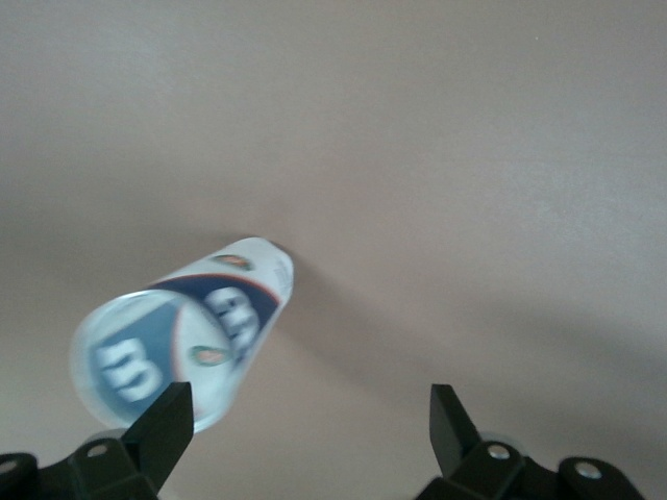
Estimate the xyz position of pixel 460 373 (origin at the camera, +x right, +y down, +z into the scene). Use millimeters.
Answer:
(122, 118, 399)

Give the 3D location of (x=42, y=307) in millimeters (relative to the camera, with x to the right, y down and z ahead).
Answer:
(-309, 56, 419)

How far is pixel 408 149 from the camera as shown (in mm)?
366

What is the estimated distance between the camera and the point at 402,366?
0.40 m

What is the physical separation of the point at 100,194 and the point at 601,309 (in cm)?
49.6

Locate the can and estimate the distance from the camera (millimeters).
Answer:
(183, 333), 201 millimeters

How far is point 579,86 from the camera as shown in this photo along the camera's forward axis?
0.35 metres

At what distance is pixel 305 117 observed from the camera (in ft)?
1.21

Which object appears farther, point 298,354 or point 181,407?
point 298,354

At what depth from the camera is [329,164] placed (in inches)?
14.70

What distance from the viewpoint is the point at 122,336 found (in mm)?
198

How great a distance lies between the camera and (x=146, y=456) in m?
0.12

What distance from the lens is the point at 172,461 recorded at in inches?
5.21

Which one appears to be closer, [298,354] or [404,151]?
[404,151]

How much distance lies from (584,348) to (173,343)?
373 millimetres

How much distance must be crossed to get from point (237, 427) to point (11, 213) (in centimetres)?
31.7

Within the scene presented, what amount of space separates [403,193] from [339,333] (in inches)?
5.92
